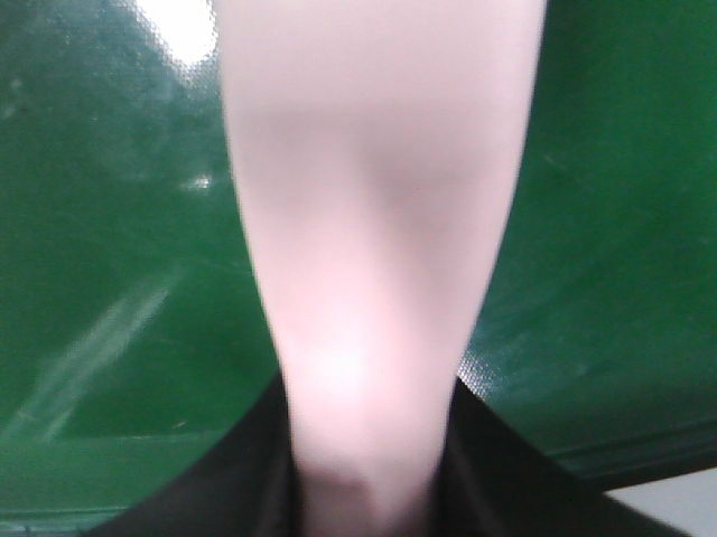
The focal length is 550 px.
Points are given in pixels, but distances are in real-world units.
Between point (x=142, y=460) and point (x=457, y=307), the distance is 14.2 cm.
Weighing point (x=142, y=460) against point (x=355, y=81) for camera distance, the nearer is point (x=355, y=81).
Point (x=233, y=252) sits 15.4 cm from the camera.
The straight-line distance between point (x=633, y=320) and point (x=233, y=252) is 11.8 cm.
